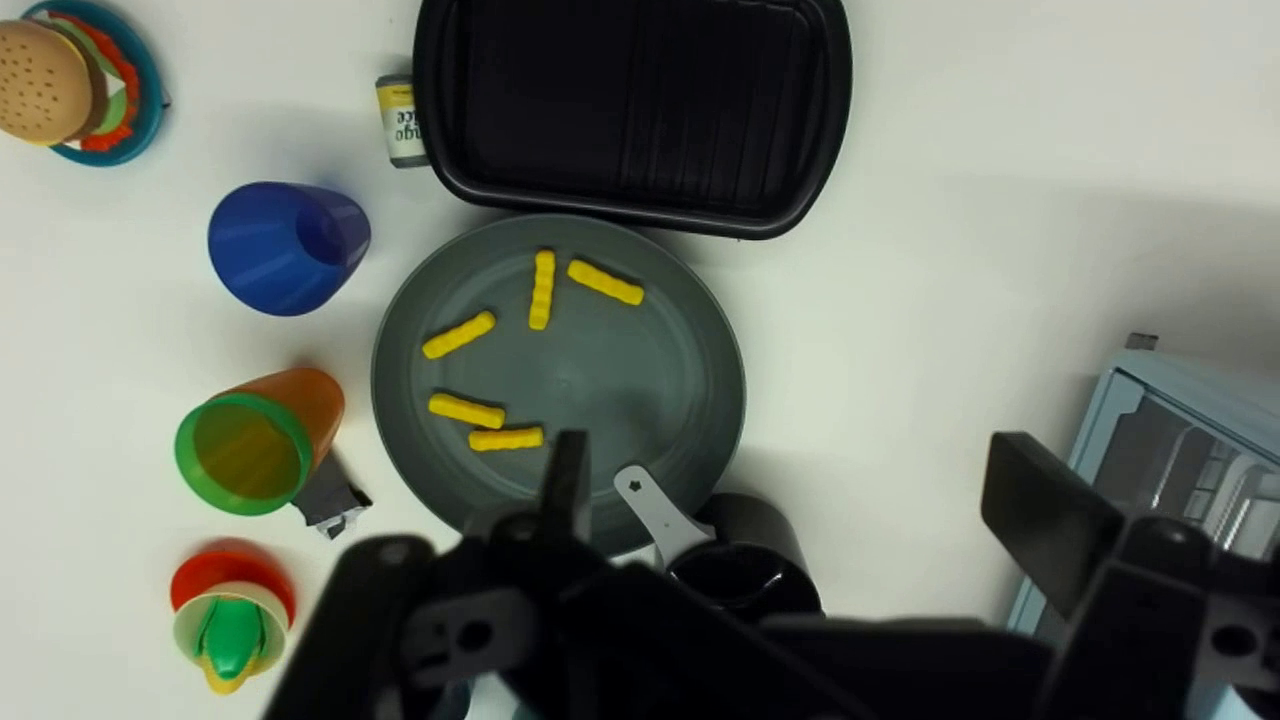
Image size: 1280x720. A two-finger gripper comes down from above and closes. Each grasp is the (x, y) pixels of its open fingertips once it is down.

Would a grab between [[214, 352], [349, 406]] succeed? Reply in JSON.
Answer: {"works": false, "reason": "slips"}

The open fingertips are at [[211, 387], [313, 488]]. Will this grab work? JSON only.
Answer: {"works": true}

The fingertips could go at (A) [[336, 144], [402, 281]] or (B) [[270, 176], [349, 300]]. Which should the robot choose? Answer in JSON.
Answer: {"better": "B", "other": "misses"}

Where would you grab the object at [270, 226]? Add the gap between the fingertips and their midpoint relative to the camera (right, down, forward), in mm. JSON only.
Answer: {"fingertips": [[277, 171], [339, 302]], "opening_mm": 90, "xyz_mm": [-217, -81, 477]}

